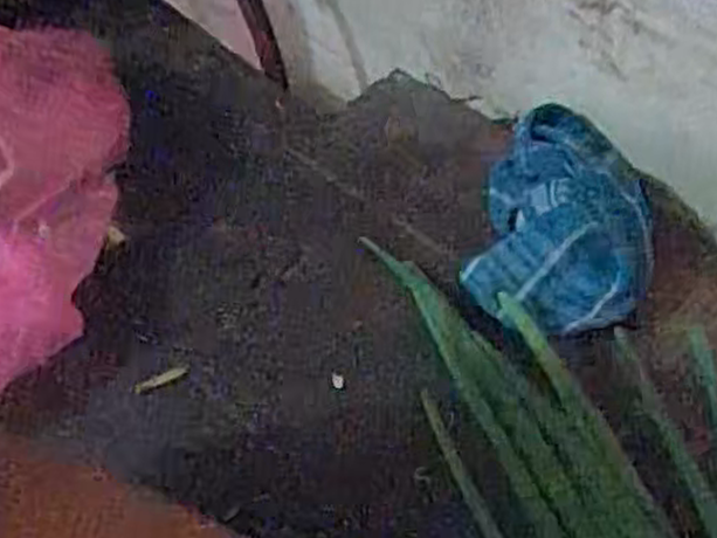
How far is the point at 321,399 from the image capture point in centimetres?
50.7

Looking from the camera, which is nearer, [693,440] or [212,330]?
[693,440]

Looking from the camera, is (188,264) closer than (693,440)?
No

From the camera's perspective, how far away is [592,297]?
1.672ft

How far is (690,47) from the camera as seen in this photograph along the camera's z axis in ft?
1.64

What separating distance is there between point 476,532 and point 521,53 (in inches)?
14.08

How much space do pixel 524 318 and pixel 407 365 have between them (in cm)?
7.7

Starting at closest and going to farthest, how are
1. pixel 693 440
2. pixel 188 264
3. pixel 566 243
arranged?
pixel 693 440 → pixel 566 243 → pixel 188 264

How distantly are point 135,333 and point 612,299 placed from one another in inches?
11.11

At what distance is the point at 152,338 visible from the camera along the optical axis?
1.760 ft

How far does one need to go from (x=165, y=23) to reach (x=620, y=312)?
484mm

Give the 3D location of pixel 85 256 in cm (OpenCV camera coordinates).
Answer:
(-16.9, -0.8, 56.9)

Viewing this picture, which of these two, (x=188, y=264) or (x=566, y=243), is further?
(x=188, y=264)

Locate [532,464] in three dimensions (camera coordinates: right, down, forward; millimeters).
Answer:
(84, 94, 418)

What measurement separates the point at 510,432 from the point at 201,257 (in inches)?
9.73

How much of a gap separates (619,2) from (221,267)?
29.7 centimetres

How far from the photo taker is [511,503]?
1.329 feet

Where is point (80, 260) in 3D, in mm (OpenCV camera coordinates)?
(-171, -6, 565)

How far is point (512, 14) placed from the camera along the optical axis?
599 millimetres

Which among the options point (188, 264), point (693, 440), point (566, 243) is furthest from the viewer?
point (188, 264)

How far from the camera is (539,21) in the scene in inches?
22.91

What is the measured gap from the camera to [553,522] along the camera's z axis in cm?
39.7

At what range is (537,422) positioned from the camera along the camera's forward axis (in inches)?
17.11
